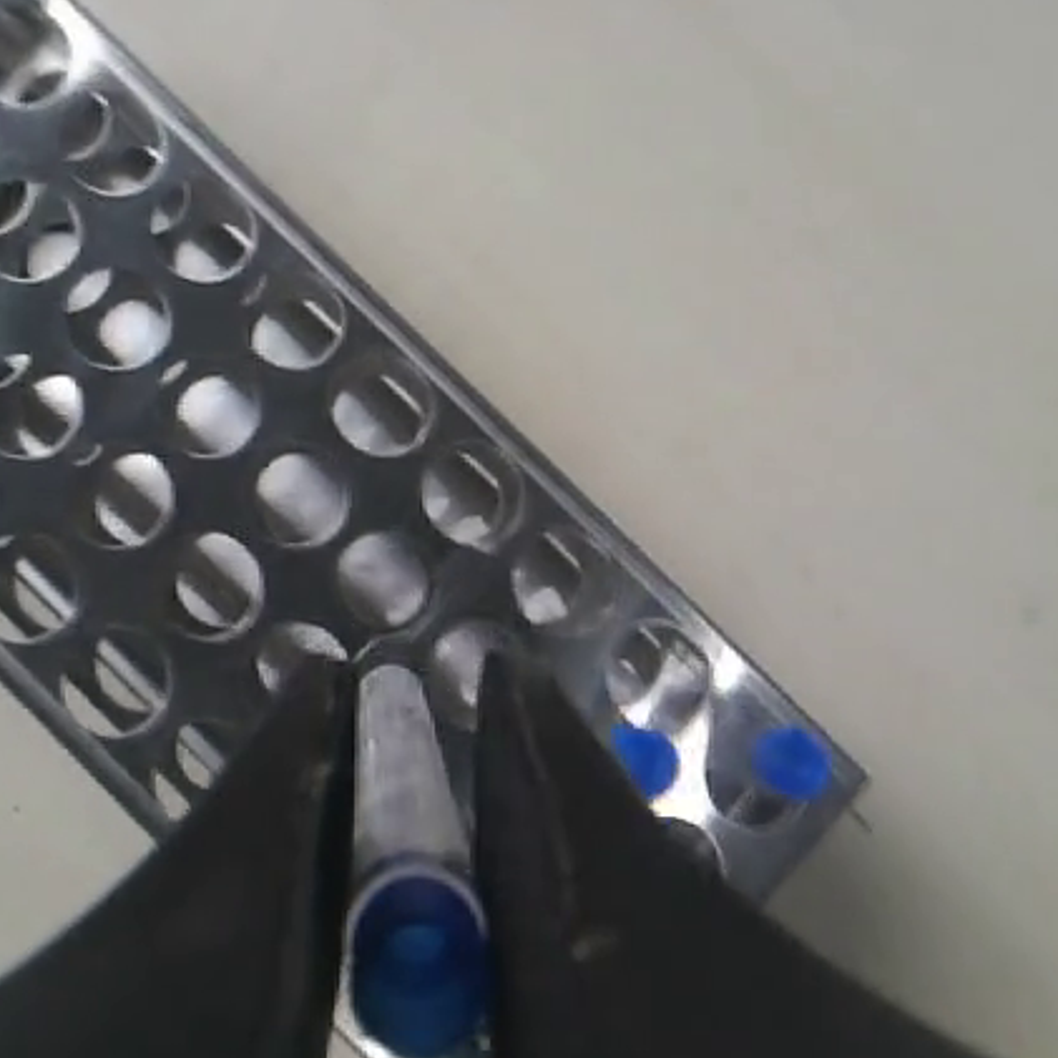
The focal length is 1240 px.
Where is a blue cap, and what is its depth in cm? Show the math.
Location: (420, 933)
Edge pixels: (353, 967), (486, 967)
Size in pixels = 486 − 353 = 133 px
Real size ≈ 1.0 cm
Distance = focal length × real size / size in pixels = 1240 × 1.0 / 133 = 9.3 cm
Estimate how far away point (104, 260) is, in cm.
25.8
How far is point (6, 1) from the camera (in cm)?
26.1
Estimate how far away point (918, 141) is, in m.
0.360
